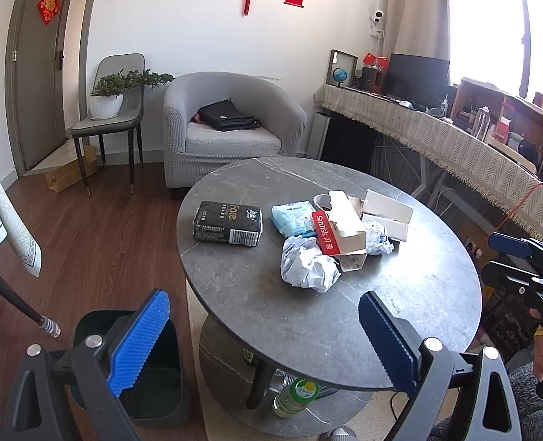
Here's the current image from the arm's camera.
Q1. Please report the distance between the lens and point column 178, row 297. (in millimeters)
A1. 763 mm

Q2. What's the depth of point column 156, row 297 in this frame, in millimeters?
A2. 96 mm

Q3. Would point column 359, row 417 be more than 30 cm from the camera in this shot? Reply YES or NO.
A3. YES

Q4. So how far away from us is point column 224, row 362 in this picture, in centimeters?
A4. 49.0 cm

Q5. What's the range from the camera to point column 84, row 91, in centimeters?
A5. 112.3 cm

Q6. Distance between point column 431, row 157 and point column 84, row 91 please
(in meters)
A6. 2.101 m

